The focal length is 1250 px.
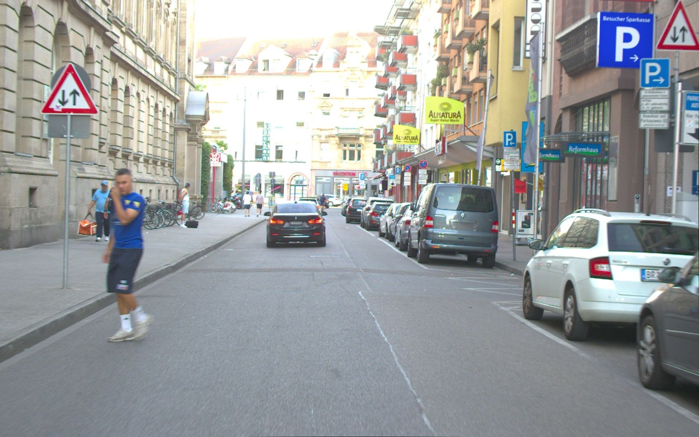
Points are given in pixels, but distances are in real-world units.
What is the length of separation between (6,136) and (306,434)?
21322 millimetres

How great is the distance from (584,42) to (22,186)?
15.1 m

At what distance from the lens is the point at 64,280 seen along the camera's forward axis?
18617 millimetres

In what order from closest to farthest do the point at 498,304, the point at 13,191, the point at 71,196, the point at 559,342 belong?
the point at 559,342 < the point at 498,304 < the point at 13,191 < the point at 71,196

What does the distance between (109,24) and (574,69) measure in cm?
1447

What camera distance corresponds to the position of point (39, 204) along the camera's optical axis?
29177 millimetres

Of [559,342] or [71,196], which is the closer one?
[559,342]

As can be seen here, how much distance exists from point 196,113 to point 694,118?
5555cm

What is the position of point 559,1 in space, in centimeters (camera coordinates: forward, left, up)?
(4013, -684, 680)

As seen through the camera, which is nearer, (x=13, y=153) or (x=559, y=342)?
(x=559, y=342)

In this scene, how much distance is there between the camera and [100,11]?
36593mm

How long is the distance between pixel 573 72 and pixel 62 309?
85.9ft

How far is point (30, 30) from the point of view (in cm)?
3045

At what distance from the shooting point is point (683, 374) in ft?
31.9

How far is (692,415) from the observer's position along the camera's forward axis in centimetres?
917

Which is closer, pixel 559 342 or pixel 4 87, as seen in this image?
pixel 559 342

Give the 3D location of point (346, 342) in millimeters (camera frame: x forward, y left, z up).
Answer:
(12933, 5, -1322)

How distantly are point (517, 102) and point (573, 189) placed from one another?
8370mm

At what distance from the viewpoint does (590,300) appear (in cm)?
1355

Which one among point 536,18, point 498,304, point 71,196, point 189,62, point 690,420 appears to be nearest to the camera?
point 690,420

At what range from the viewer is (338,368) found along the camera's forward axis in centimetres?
1087

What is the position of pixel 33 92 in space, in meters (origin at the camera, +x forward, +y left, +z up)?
(30.58, 7.68, 2.95)

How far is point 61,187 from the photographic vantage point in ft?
104
